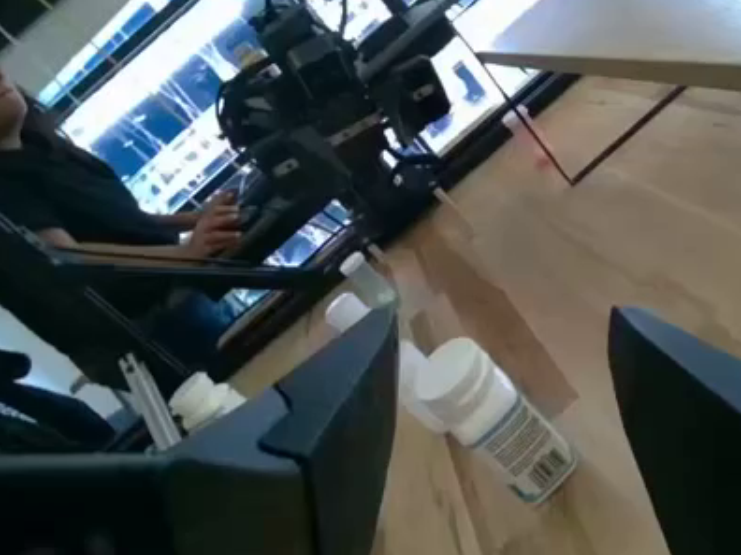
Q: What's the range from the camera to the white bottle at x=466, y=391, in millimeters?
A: The white bottle at x=466, y=391 sits 282 millimeters from the camera.
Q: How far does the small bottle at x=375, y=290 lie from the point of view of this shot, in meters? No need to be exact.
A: The small bottle at x=375, y=290 lies at roughly 0.61 meters from the camera.
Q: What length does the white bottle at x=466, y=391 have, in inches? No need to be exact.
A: Judging from the image, the white bottle at x=466, y=391 is about 4 inches long.
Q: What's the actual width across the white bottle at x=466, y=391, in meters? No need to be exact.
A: The white bottle at x=466, y=391 is approximately 0.03 meters in width.
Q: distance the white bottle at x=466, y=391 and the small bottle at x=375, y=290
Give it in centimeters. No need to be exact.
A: The white bottle at x=466, y=391 and the small bottle at x=375, y=290 sit about 34 centimeters from each other.
